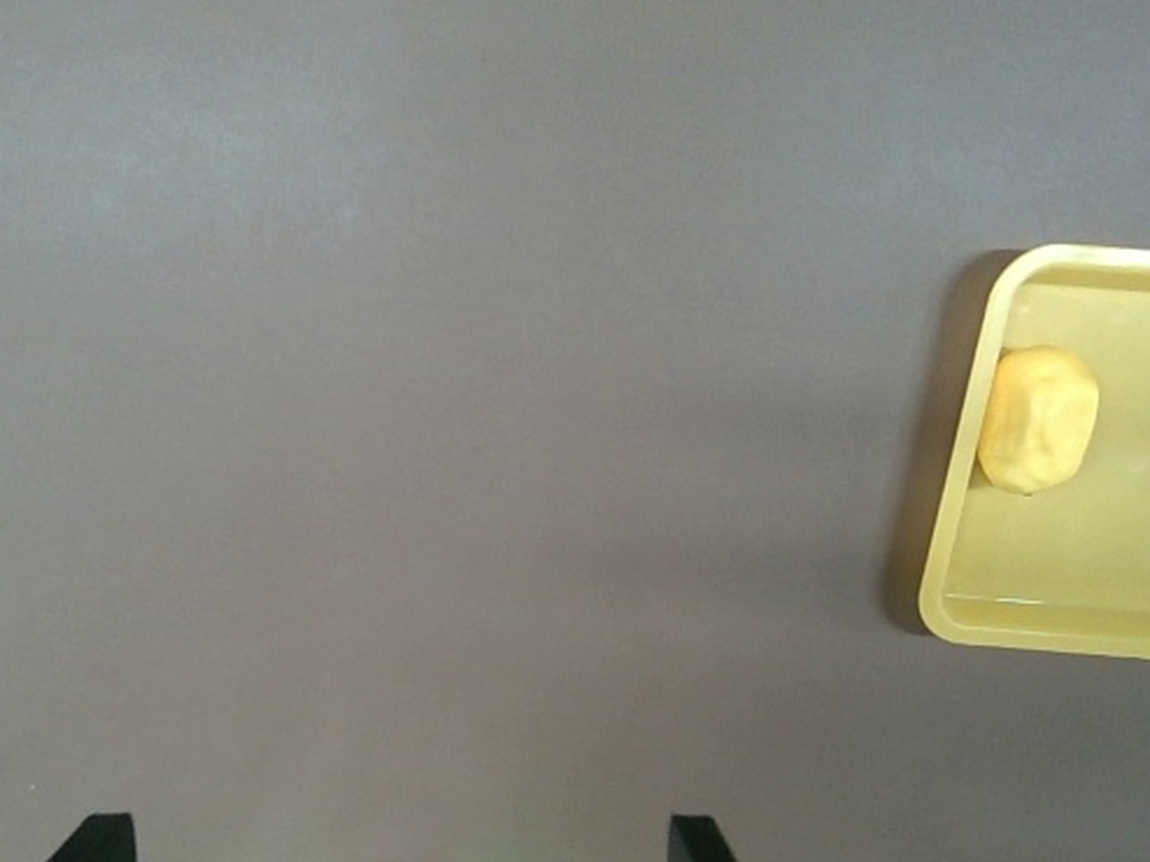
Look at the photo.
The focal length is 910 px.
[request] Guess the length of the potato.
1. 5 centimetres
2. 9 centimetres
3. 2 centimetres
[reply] 2.
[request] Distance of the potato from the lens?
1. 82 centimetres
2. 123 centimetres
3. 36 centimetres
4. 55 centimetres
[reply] 4.
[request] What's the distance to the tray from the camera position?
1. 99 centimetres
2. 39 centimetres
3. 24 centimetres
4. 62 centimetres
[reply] 4.
